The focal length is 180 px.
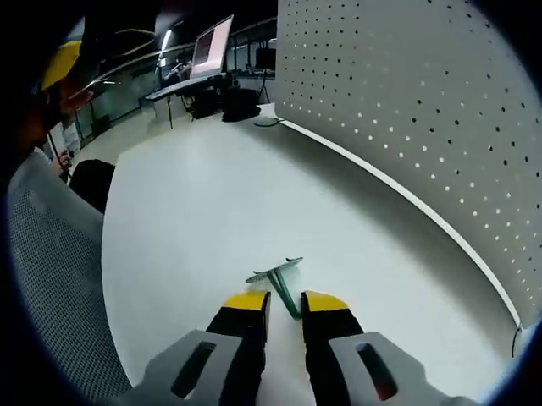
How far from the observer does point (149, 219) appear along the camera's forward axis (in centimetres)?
16.7

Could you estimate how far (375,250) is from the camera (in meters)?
0.149

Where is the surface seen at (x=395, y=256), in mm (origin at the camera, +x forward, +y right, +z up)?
(143, 111, -48)

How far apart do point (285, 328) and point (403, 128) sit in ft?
0.800

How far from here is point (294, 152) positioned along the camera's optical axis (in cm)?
27.2

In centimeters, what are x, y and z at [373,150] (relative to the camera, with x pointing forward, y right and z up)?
(22.4, 13.1, 8.1)

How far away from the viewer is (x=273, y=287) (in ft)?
0.413

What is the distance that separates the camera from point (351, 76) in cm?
18.9

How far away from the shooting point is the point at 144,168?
0.805 ft

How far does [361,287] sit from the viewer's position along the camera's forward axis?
125 mm

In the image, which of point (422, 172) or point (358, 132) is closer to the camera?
point (422, 172)

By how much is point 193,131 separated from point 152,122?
4.127 metres

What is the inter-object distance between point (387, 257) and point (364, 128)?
0.585 ft

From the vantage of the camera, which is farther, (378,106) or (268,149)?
(268,149)

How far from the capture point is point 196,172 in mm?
232

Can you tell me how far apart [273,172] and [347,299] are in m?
0.174
